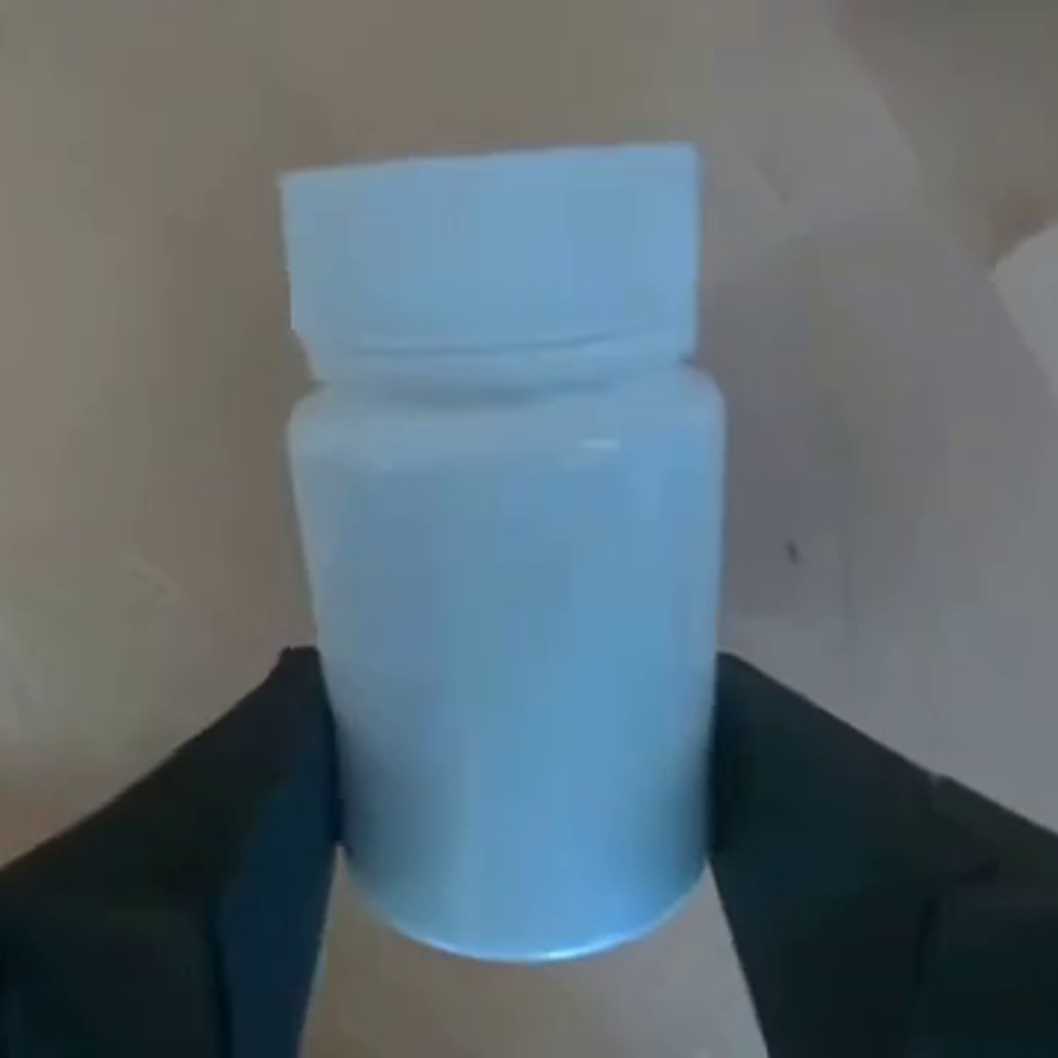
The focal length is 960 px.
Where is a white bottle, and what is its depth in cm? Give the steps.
Location: (506, 559)
Edge pixels: (498, 154), (523, 959)
Apparent size = √((523 − 498)² + (959 − 154)²) = 805 px
Real size ≈ 7.1 cm
Depth = focal length × real size ÷ apparent size = 960 × 7.1 ÷ 805 = 8.5 cm
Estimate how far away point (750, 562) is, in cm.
12.4
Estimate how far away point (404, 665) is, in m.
0.084
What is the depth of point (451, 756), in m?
0.085
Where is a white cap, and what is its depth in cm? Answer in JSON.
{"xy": [495, 251], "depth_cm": 7.4}
